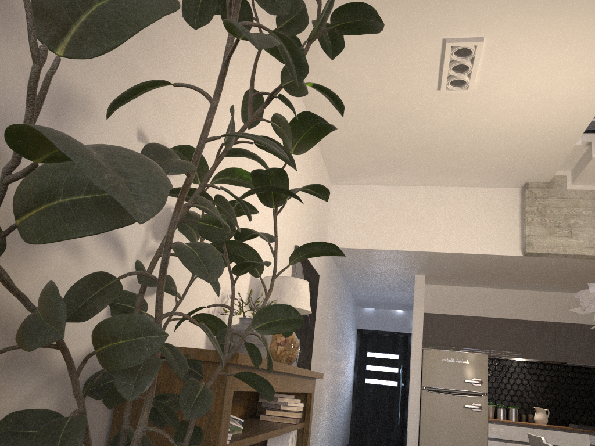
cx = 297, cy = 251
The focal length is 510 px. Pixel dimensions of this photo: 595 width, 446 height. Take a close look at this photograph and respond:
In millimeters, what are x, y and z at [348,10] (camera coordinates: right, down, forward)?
(143, -675, 1443)

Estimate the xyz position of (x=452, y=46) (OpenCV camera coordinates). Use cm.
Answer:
(110, -146, 366)

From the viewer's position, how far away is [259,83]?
3349 mm

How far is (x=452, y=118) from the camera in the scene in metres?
4.67

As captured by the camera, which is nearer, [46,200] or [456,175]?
[46,200]

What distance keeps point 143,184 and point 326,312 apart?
6116 mm

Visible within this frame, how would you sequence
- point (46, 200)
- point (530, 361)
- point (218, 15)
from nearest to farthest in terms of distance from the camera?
point (46, 200)
point (218, 15)
point (530, 361)

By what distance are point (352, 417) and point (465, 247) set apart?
5.45m

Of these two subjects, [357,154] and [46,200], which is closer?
[46,200]

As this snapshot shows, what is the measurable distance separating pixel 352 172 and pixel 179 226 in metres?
4.06

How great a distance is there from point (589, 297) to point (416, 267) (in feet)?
11.9

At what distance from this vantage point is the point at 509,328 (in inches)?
278

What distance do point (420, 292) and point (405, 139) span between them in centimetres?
269

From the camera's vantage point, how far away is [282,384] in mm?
2578

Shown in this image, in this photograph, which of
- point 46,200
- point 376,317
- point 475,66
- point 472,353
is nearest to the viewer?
point 46,200

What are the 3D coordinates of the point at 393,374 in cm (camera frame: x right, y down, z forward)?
(193, 247, 1030)

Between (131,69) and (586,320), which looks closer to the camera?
(131,69)

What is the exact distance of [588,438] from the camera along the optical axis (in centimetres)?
631

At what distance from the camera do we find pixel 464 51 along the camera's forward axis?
3.73 m

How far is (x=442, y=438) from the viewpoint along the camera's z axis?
653cm

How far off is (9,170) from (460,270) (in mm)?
6618

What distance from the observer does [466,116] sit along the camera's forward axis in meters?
4.61

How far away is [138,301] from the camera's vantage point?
4.39 ft
